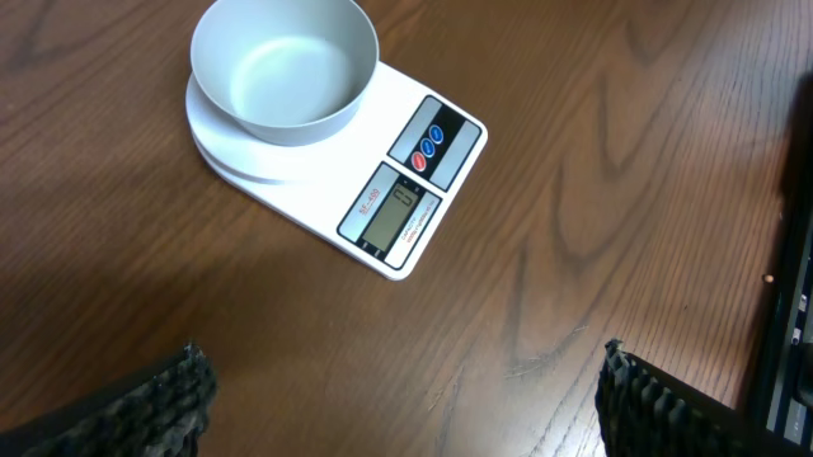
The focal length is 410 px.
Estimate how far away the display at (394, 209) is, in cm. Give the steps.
Actual span ≈ 5.1 cm
Edges: (373, 244), (408, 189)
Span in the image = sqrt((408 - 373)^2 + (244 - 189)^2) = 65 px
Depth = focal length * actual span / span in the image = 410 * 5.1 / 65 = 32.2 cm
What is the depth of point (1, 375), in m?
0.27
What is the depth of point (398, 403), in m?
0.29
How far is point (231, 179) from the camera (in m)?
0.30
